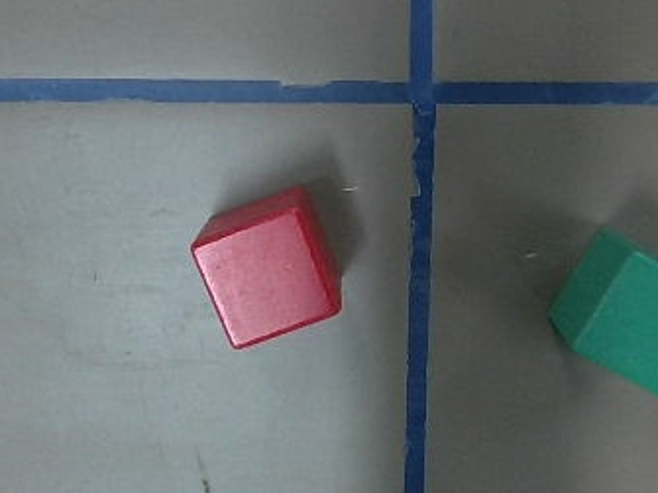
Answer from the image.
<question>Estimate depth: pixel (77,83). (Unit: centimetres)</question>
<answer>40.3 cm.</answer>
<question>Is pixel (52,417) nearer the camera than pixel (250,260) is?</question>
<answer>Nope.</answer>
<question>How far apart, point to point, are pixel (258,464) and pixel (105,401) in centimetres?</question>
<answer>8.0 cm.</answer>
